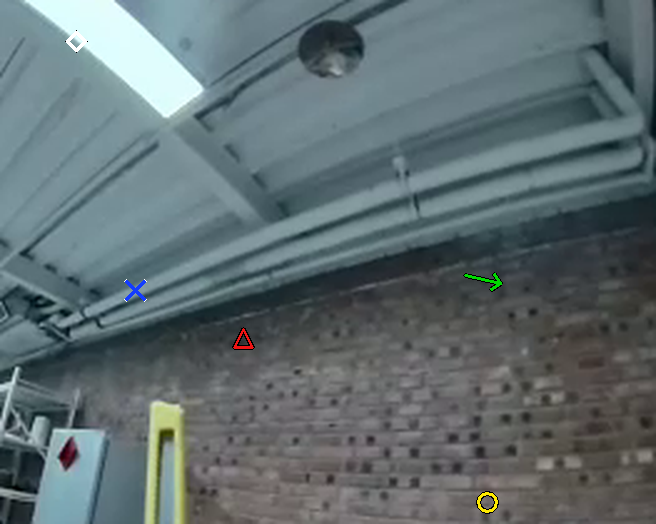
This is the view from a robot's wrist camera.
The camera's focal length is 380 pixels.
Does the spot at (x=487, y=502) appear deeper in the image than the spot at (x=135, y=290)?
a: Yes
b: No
b
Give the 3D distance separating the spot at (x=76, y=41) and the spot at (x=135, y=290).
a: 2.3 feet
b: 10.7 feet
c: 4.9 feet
c
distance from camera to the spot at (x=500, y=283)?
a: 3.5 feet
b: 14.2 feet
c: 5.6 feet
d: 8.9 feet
c
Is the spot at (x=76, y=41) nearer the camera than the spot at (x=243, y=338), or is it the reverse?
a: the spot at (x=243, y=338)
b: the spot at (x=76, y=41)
b
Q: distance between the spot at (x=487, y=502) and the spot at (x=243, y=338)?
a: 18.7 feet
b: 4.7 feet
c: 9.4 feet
b
